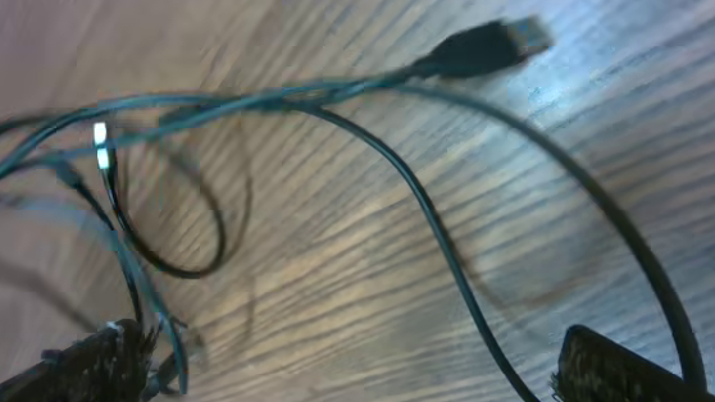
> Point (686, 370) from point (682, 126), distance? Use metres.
Roughly 0.086 meters.
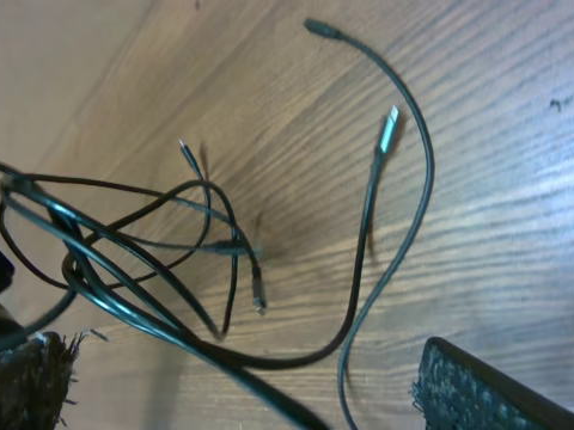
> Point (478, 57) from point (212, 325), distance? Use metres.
Roughly 0.308 meters.
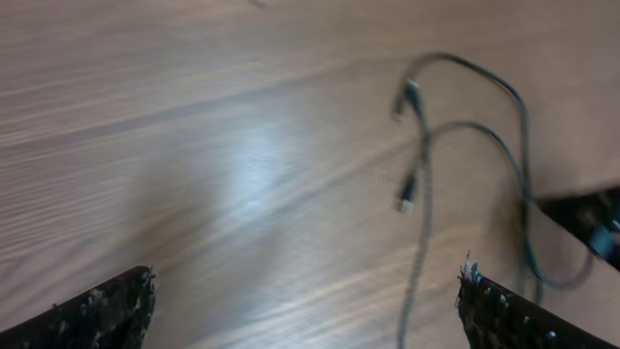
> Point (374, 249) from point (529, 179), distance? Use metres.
Roughly 0.244 meters.
